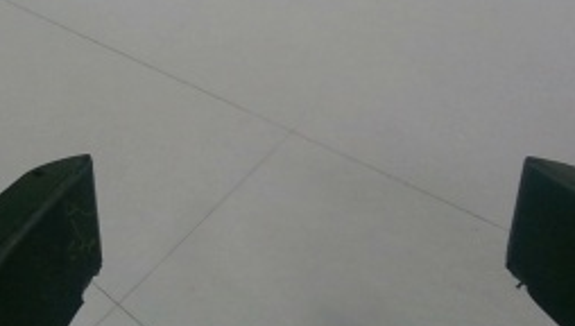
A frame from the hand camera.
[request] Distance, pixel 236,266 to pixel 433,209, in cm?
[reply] 7
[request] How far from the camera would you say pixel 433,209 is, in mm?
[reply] 172
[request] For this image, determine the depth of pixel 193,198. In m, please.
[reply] 0.18
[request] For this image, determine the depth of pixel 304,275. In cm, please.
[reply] 16
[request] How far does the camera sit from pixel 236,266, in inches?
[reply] 6
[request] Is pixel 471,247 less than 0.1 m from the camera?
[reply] No
